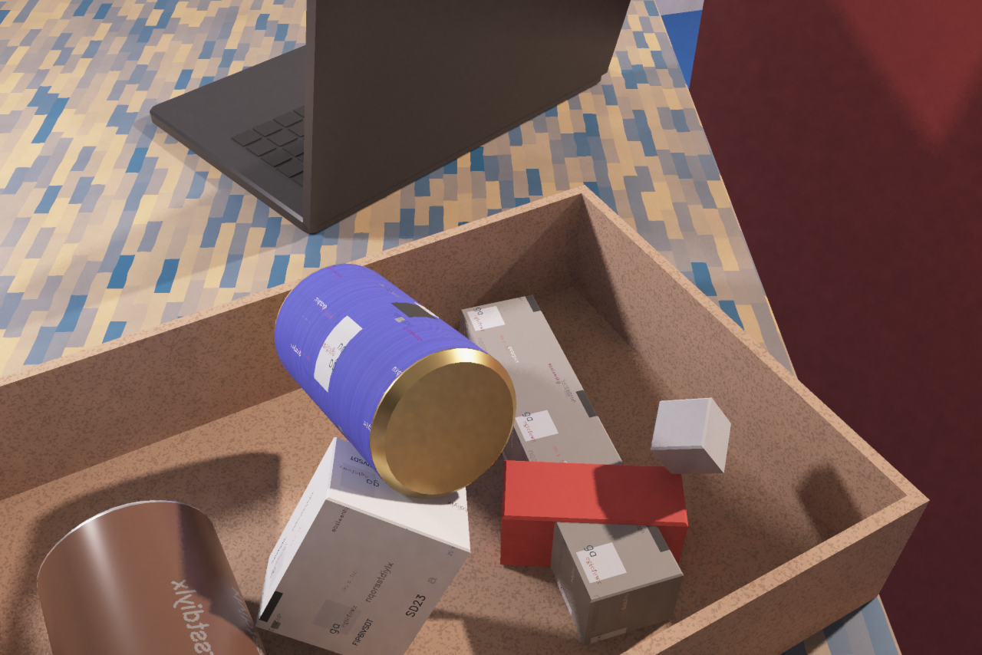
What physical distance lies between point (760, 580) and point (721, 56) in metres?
1.704

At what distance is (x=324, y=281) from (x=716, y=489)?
0.736 ft

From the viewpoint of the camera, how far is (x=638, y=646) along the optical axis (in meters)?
0.343

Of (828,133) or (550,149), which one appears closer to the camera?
(550,149)

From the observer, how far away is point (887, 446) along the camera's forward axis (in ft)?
3.905

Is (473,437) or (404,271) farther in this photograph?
(404,271)

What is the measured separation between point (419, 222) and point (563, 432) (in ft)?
0.796

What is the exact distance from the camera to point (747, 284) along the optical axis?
1.988ft

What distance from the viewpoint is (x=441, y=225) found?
0.650 meters

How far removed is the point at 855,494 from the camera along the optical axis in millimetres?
423

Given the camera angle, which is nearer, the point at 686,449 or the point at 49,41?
the point at 686,449

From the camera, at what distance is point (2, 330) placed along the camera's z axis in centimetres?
57.0

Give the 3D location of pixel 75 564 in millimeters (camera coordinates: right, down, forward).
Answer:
(-162, 93, 368)

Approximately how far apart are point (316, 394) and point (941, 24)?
3.031 ft

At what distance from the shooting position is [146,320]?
1.893 feet

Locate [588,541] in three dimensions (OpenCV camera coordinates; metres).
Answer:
(0.043, 0.094, 0.416)

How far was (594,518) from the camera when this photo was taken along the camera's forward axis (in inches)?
16.64
